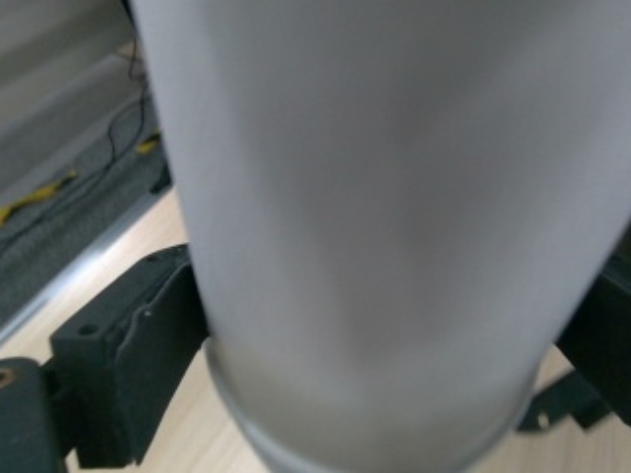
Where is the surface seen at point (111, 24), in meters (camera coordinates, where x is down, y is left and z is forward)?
(-0.756, 0.725, 1.550)

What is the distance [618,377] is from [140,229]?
0.508 metres

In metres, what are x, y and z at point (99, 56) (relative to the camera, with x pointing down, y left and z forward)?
(-0.645, 0.769, 1.557)

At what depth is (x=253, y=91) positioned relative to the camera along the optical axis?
0.148 feet

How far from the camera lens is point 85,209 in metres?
1.430

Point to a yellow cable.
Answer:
(38, 194)

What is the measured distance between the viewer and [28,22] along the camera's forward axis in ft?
4.246

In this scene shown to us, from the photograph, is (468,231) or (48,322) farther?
(48,322)

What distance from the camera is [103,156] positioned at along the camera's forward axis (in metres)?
1.591

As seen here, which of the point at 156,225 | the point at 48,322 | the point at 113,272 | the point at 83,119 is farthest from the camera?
the point at 83,119

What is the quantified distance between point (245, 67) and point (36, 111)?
6.727 feet

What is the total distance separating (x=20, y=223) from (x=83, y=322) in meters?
1.590

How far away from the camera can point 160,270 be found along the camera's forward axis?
0.084m

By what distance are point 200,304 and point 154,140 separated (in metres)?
1.687

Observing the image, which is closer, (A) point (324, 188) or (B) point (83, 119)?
(A) point (324, 188)

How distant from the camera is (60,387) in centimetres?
6.8

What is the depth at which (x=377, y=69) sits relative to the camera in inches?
1.61

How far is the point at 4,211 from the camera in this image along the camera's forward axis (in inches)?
55.36
